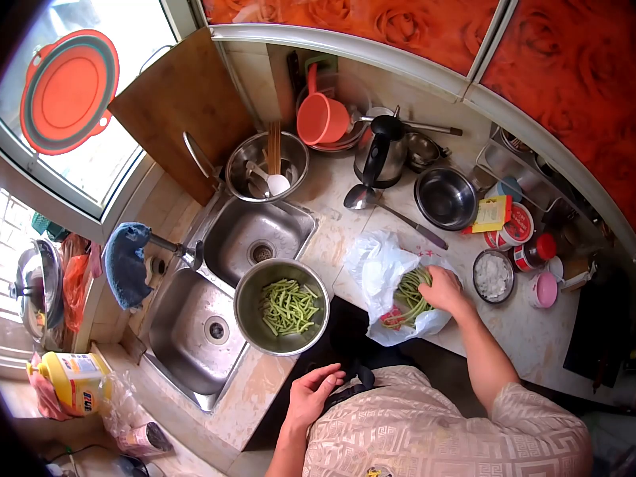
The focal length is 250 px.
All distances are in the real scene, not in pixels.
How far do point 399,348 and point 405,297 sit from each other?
400 millimetres

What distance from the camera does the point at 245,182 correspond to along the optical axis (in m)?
0.751

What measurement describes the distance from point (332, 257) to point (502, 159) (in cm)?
52.1

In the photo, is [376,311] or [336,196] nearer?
[376,311]

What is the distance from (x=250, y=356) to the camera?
59.5cm

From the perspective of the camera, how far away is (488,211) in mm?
553

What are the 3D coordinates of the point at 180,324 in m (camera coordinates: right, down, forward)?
(-0.557, 0.339, 0.826)

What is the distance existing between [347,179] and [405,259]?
35.4 cm

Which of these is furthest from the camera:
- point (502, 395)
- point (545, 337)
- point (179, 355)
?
point (179, 355)

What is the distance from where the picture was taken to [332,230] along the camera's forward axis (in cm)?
67.2

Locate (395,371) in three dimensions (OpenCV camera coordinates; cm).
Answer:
(17.1, 30.7, 48.5)

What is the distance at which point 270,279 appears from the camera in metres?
0.637

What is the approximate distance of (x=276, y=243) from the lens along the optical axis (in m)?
0.849

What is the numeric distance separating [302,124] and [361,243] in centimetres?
40.1

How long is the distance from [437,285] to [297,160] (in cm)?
50.6

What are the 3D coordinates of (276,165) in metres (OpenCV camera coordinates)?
(-0.125, -0.217, 0.701)

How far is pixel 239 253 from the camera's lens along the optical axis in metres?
0.853

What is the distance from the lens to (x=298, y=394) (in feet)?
1.166

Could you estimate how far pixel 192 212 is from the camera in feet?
2.485

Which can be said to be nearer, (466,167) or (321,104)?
(321,104)

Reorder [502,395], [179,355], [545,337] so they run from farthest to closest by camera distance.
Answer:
1. [179,355]
2. [545,337]
3. [502,395]

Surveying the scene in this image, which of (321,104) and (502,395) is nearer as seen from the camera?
(502,395)

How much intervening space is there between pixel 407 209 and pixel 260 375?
62.6 cm
